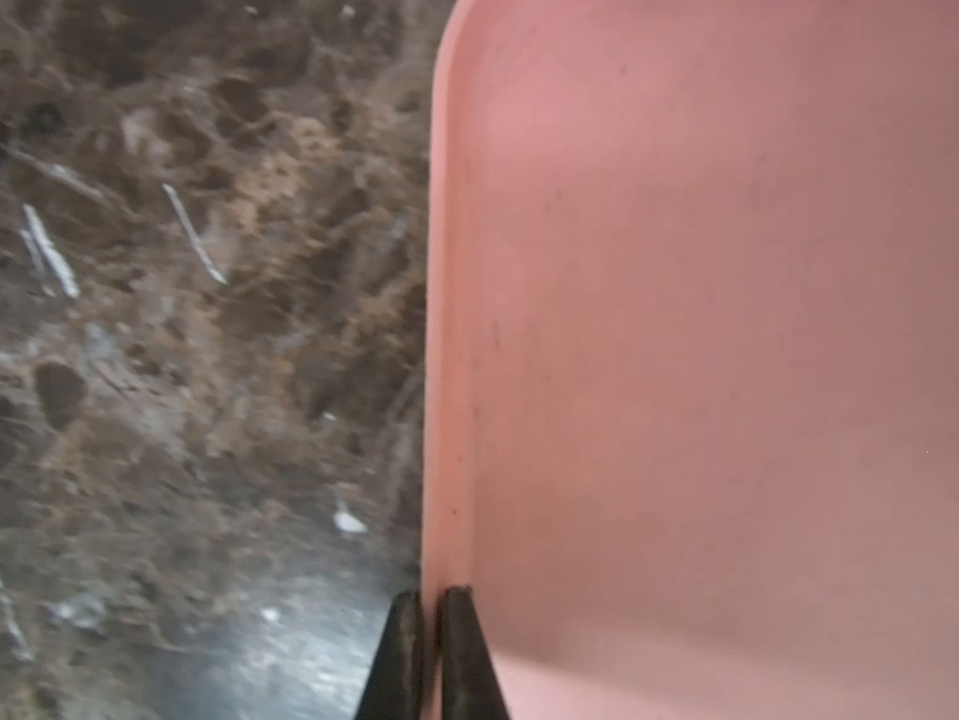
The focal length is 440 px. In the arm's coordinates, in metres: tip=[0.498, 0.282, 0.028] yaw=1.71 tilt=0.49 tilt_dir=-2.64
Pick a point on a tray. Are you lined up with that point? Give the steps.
Tray: at (756, 317)
Spot straight below the gripper: (432, 600)
Offset right in the picture ~ 0.066 m
Offset up in the picture ~ 0.059 m
Picture right, in the arm's axes = (cos(yaw), sin(yaw)) = (cos(1.71), sin(1.71)) = (-0.139, 0.990)
Picture up, in the arm's axes = (-sin(yaw), cos(yaw)) = (-0.990, -0.139)
Move = offset right * picture right + offset up * picture up = 0.066 * (-0.139, 0.990) + 0.059 * (-0.990, -0.139) = (-0.068, 0.057) m
Target = tip + move = (0.498, 0.282) + (-0.068, 0.057) = (0.430, 0.339) m
Distance to move = sqrt((-0.068)**2 + 0.057**2) = 0.089 m
Lined up (within 0.02 m)? 0.089 >= 0.02, so no
